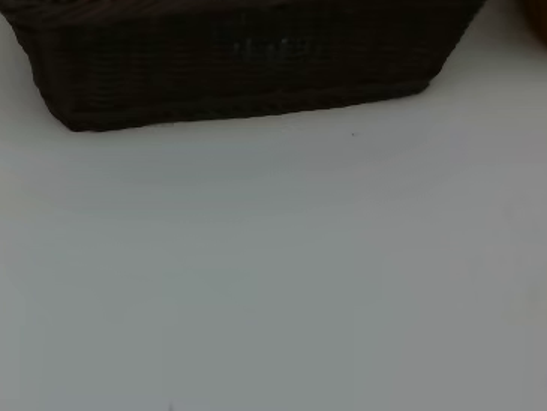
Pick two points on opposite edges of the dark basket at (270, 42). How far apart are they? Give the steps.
Real size ≈ 23.3 cm
Edge pixels: (17, 36), (460, 36)
Size in the image = 460 - 17 = 443 px
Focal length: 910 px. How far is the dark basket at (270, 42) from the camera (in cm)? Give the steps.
Depth = focal length · real size / size in the image = 910 · 23.3 / 443 = 47.9 cm
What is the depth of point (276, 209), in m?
0.469
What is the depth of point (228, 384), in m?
0.399
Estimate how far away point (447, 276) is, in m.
0.443
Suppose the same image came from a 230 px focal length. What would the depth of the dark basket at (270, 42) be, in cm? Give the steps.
Depth = focal length · real size / size in the image = 230 · 23.3 / 443 = 12.1 cm
